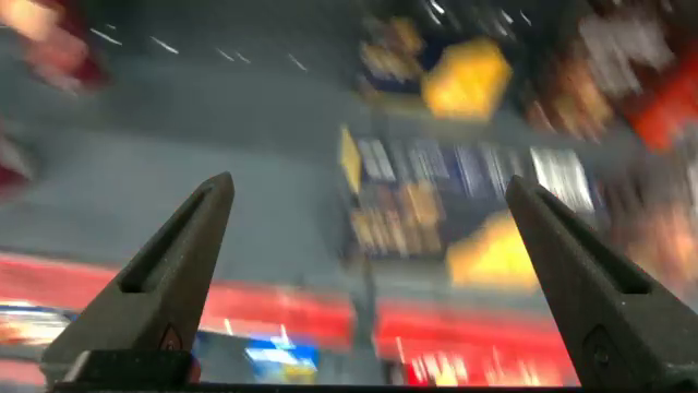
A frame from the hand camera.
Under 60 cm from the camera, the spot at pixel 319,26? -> yep
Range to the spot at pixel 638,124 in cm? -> 35.0
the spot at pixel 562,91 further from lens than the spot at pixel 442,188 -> yep
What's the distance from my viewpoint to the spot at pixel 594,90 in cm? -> 32.7
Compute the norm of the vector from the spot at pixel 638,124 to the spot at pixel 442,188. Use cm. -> 26.4
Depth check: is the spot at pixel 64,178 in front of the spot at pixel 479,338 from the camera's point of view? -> nope
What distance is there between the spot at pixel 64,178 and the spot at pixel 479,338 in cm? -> 39.6
